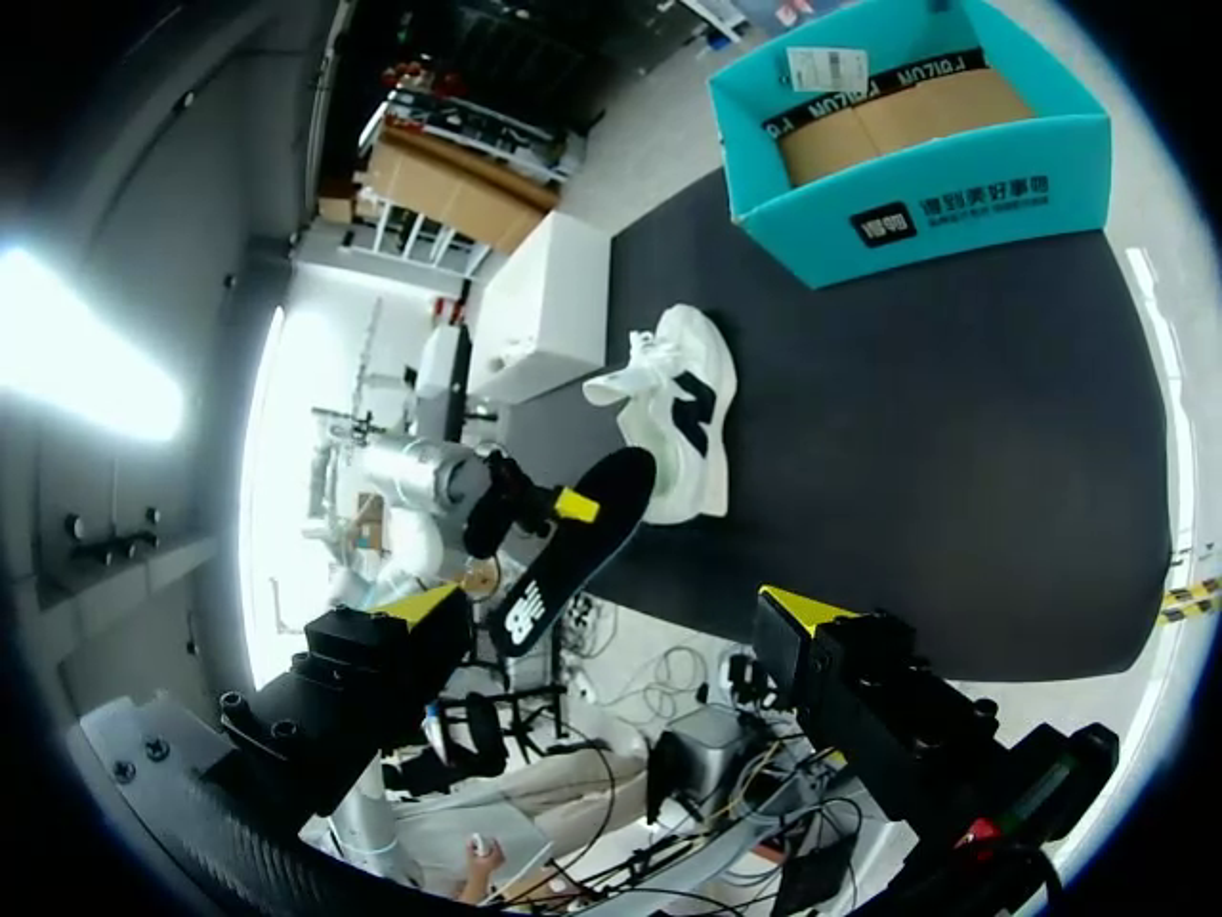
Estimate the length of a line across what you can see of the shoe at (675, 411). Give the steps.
Physical size ≈ 25.4 cm
Edge pixels: (638, 333), (724, 514)
Size in pixels = √((724 − 638)² + (514 − 333)²) = 200 px
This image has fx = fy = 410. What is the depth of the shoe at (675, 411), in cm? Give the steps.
Depth = focal length × physical size ÷ size in pixels = 410 × 25.4 ÷ 200 = 52.1 cm
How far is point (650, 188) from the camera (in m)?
2.056
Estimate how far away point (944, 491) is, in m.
0.274
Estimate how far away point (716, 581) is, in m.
0.470
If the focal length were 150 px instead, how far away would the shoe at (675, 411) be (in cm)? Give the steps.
Depth = focal length × physical size ÷ size in pixels = 150 × 25.4 ÷ 200 = 19.1 cm
